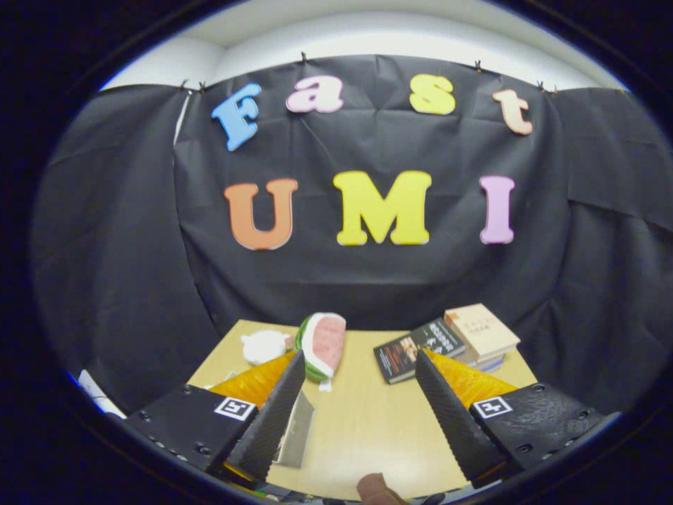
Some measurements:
Point to the watermelon-slice toy. Return JSON.
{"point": [324, 344]}

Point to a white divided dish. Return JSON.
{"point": null}

Do you see a white plush anywhere? Return JSON.
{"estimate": true}

Point to a light wooden table, then give the depth in cm. Return JSON.
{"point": [369, 420], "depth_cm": 42.3}

